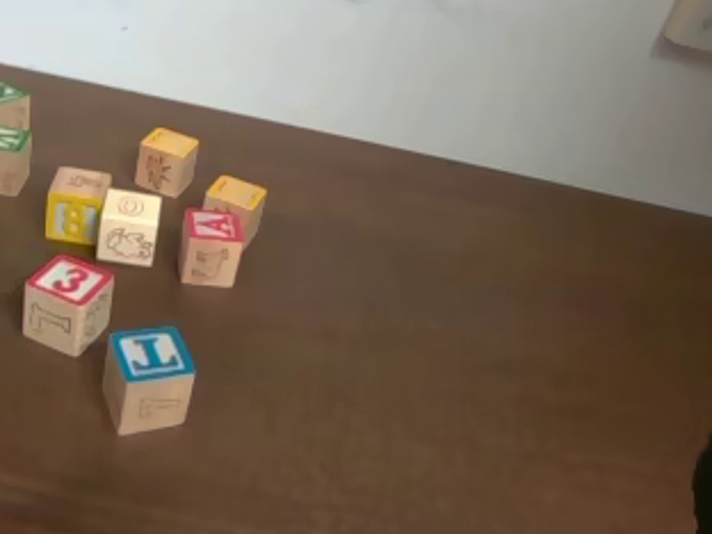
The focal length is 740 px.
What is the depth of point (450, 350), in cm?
41.1
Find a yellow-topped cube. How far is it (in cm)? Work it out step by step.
Pixel: (78, 188)
Edge pixels: (71, 240), (82, 170)
Apparent span = √((82 − 71)² + (240 − 170)²) = 71 px
True span ≈ 4.0 cm
Depth = focal length × true span ÷ apparent span = 740 × 4.0 ÷ 71 = 41.7 cm
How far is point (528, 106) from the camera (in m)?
0.616
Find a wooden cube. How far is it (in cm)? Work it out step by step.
Pixel: (149, 382)
Edge pixels: (143, 329), (154, 427)
Apparent span = √((154 − 143)² + (427 − 329)²) = 99 px
True span ≈ 4.1 cm
Depth = focal length × true span ÷ apparent span = 740 × 4.1 ÷ 99 = 30.6 cm
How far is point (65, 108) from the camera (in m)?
0.560
